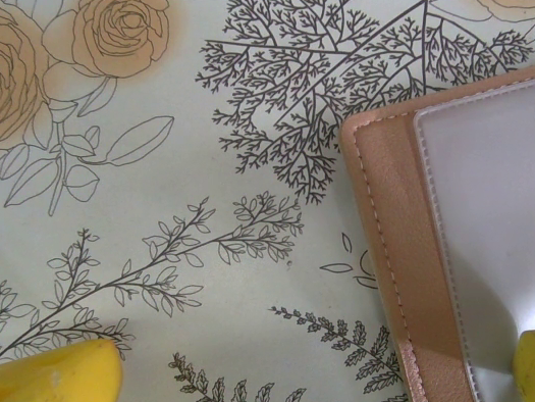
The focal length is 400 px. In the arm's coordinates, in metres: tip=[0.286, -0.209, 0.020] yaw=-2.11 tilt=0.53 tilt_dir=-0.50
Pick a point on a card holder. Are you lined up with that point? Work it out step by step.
Card holder: pixel (490, 183)
Spot straight below the gripper: (317, 348)
Offset right in the picture ≈ 0.042 m
Offset up in the picture ≈ 0.040 m
Picture right, in the arm's axes = (cos(yaw), sin(yaw)) = (cos(-2.11), sin(-2.11)) = (-0.513, -0.858)
Picture up, in the arm's axes = (-sin(yaw), cos(yaw)) = (0.858, -0.513)
Move = offset right · picture right + offset up · picture up = 0.042 · (-0.513, -0.858) + 0.040 · (0.858, -0.513) = (0.013, -0.057) m
Goal = tip + move = (0.286, -0.209) + (0.013, -0.057) = (0.299, -0.266) m
Distance to move = √(0.013² + (-0.057)²) = 0.058 m
Lined up (within 0.02 m)? 0.058 ≥ 0.02, so no
